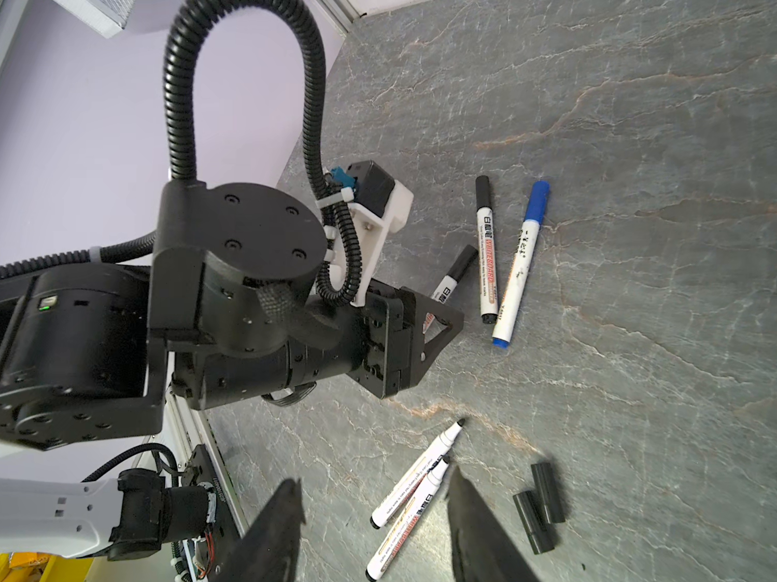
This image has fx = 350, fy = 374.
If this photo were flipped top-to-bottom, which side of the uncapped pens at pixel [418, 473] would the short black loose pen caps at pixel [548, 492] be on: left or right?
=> Right
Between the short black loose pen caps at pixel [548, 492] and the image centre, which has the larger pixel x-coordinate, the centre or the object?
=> The object
